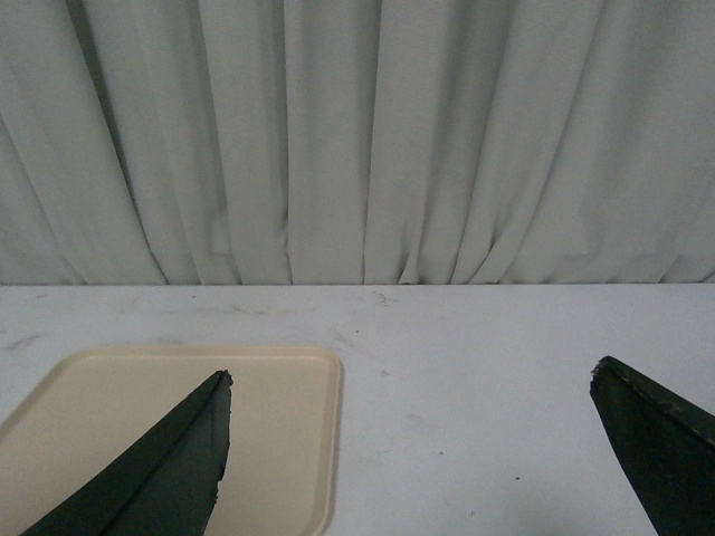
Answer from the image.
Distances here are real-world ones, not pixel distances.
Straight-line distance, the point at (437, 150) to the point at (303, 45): 176 mm.
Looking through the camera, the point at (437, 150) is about 491 mm away.
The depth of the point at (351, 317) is 552 mm.
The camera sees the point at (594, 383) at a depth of 99 mm.
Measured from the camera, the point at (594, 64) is 443 mm away.
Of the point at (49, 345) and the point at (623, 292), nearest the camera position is the point at (49, 345).
